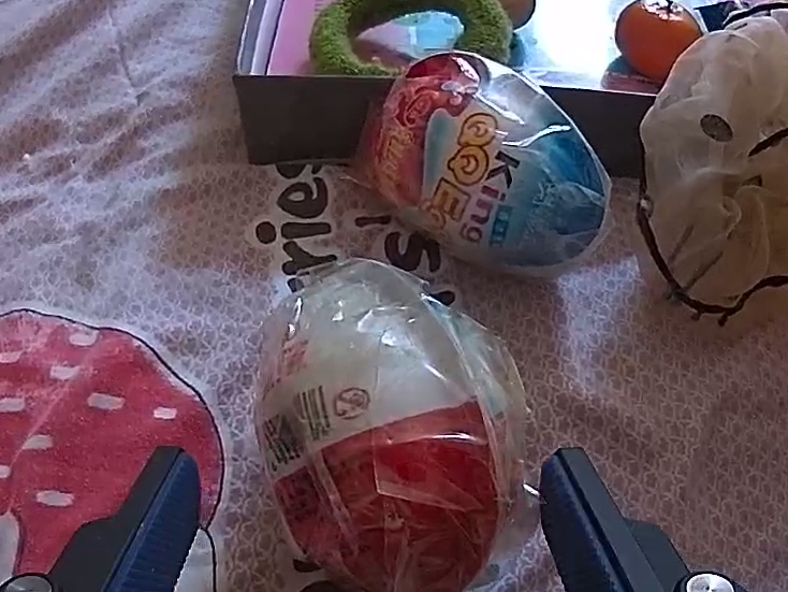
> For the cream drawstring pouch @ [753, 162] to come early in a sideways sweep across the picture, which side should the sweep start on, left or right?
right
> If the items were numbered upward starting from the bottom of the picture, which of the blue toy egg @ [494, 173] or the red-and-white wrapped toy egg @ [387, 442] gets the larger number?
the blue toy egg
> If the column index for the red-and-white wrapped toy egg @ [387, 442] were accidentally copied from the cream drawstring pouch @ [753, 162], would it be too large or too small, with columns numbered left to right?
too large
